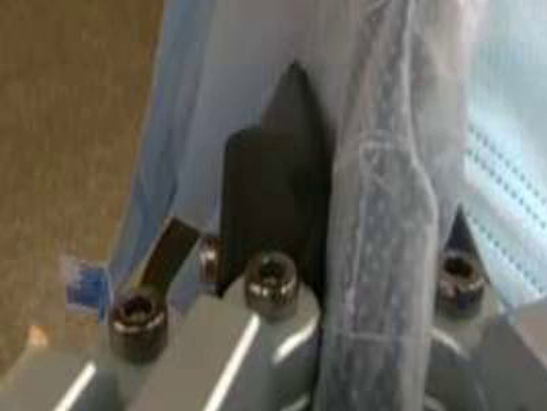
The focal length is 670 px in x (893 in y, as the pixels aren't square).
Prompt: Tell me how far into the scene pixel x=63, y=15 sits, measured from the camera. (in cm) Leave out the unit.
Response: 71.2

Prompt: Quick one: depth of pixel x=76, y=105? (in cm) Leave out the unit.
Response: 66.5

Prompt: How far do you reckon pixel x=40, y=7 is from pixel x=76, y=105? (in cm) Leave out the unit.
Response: 11.4

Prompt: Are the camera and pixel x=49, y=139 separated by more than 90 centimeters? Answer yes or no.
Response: No

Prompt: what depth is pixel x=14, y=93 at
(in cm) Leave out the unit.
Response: 65.6

